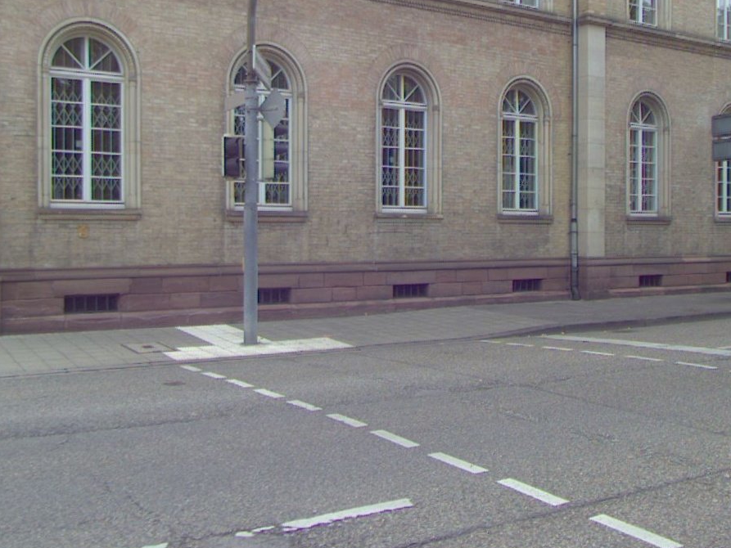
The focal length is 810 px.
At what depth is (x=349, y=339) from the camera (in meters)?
12.0

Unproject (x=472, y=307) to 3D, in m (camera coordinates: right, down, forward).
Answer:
(1.99, 0.60, 15.14)

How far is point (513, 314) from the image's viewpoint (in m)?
14.3

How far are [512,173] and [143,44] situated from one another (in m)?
8.28

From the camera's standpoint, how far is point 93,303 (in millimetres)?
12672

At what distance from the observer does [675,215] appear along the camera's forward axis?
1951cm

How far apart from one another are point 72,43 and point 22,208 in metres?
2.72

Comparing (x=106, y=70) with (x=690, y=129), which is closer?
(x=106, y=70)

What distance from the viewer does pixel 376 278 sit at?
15.2 m

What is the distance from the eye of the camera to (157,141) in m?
12.8

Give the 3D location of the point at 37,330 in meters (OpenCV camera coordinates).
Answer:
(-4.87, 0.80, 11.85)

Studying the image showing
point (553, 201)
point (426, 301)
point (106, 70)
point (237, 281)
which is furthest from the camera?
point (553, 201)

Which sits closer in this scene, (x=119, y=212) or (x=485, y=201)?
(x=119, y=212)

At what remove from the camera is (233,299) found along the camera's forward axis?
13.6 m

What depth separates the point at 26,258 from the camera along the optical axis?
11.9 m

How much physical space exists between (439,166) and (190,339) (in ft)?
21.6

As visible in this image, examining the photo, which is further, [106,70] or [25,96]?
[106,70]

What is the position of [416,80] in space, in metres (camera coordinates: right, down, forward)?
(0.99, -3.67, 15.72)

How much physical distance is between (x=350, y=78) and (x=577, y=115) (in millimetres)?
5709

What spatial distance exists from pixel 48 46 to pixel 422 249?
7578mm

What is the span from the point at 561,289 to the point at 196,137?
881cm

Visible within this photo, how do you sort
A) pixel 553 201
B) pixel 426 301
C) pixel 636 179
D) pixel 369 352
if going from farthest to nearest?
1. pixel 636 179
2. pixel 553 201
3. pixel 426 301
4. pixel 369 352

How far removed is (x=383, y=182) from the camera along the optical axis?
15.6 m
